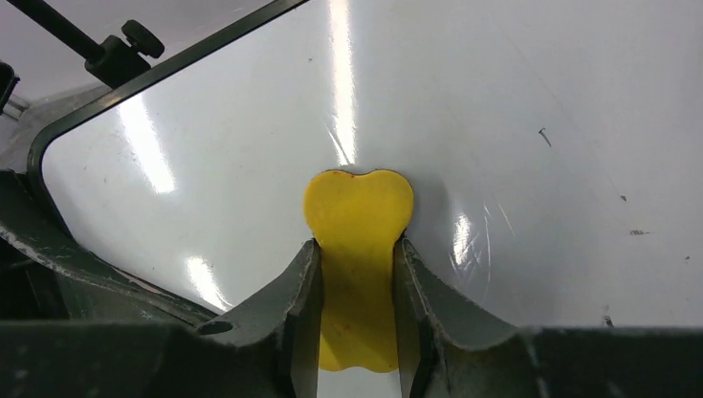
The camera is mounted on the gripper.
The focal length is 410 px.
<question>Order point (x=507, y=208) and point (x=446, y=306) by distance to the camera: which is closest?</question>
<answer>point (x=446, y=306)</answer>
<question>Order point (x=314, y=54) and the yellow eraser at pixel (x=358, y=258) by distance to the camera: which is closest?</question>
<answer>the yellow eraser at pixel (x=358, y=258)</answer>
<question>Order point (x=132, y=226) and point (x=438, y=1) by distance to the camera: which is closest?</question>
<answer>point (x=438, y=1)</answer>
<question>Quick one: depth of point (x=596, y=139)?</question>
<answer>15.4 centimeters</answer>
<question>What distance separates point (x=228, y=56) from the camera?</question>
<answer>15.9 centimeters</answer>
